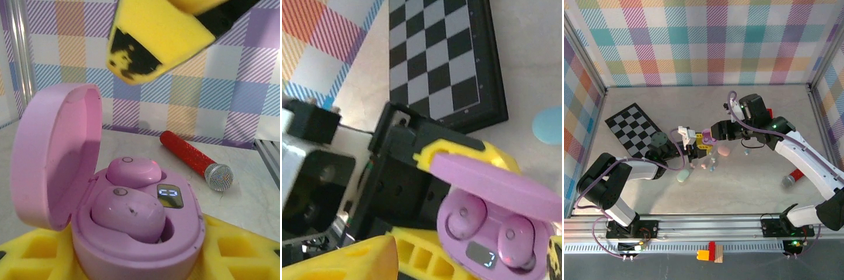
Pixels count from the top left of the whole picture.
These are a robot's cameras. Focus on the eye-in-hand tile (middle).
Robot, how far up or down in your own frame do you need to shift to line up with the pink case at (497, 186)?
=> 0.7 centimeters up.
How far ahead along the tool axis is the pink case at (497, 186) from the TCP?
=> Around 2.4 centimeters.
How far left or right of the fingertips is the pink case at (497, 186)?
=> 0.9 centimeters right.
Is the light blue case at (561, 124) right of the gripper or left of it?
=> Right.
